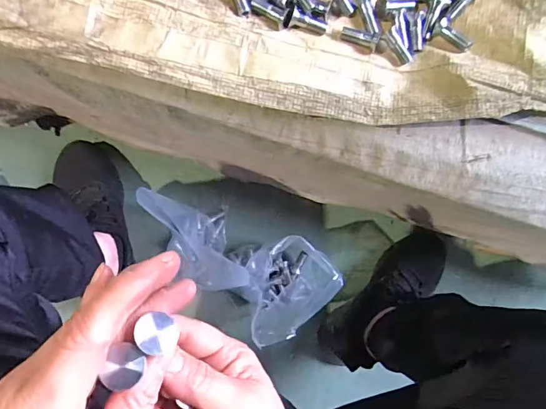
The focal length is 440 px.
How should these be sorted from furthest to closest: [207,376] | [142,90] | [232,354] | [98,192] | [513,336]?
[98,192]
[142,90]
[513,336]
[232,354]
[207,376]

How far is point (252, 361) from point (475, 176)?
0.290 m

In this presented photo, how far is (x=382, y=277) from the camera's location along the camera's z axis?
63.2 cm

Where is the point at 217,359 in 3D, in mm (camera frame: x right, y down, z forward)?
(-31, 88, 251)

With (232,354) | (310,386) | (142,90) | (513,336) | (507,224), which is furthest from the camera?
(310,386)

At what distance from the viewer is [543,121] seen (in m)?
0.422

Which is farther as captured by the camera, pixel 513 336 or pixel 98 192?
pixel 98 192

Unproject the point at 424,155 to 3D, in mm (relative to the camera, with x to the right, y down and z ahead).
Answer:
(142, -46, 415)

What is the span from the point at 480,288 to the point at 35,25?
72.4 centimetres

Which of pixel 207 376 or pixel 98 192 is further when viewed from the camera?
pixel 98 192

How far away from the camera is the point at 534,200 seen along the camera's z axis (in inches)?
17.20

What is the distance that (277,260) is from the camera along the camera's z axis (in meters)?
0.654

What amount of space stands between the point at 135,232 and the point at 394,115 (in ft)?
1.375

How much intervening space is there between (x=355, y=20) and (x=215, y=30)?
134 millimetres

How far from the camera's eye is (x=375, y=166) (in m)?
0.427

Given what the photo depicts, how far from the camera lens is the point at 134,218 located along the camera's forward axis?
2.108ft

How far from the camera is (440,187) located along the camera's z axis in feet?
1.429

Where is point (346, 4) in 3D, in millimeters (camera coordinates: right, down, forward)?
(67, -183, 401)

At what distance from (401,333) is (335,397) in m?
0.187

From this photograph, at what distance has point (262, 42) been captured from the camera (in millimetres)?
383

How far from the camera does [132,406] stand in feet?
0.643

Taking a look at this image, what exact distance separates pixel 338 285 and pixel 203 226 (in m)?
0.234

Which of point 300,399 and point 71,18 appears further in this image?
point 300,399
